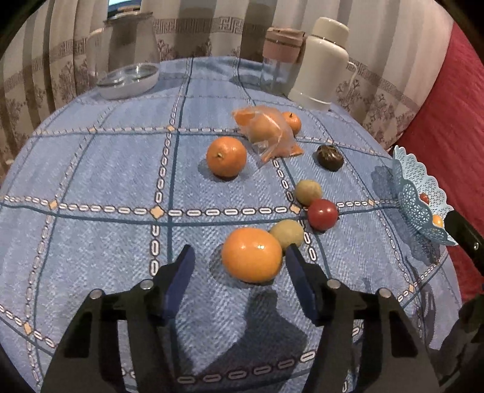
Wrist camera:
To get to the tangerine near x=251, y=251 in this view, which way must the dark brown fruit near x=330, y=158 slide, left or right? left
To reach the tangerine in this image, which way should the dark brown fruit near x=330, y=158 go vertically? down
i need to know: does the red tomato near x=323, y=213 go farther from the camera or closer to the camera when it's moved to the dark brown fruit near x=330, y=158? farther
